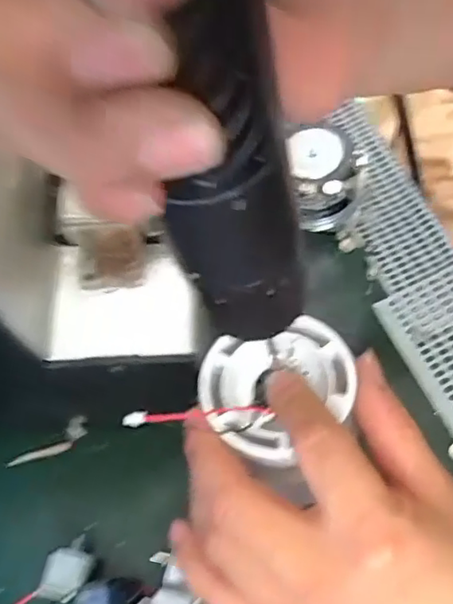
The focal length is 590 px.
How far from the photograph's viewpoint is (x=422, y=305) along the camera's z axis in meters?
0.299

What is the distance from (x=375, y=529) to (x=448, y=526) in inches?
1.29

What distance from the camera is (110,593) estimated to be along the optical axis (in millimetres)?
235

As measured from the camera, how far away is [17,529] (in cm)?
27.9

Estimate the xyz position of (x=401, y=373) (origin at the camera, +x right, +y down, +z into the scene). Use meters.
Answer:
(0.087, 0.036, 0.283)

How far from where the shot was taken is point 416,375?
284 millimetres

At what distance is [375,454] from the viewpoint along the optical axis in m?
0.197

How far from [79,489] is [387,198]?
22.3 cm

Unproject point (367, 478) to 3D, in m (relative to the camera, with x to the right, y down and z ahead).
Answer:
(0.042, 0.053, 0.167)

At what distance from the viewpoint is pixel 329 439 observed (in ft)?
0.571

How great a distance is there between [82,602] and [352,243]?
22.0 centimetres

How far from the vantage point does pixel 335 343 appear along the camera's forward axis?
21.1 cm

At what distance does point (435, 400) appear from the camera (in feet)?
0.908

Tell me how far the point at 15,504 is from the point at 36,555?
0.027 m

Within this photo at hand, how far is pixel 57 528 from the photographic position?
0.910 feet

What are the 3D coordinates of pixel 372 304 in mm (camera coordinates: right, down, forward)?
(77, 2, 303)

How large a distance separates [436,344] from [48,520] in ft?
0.686
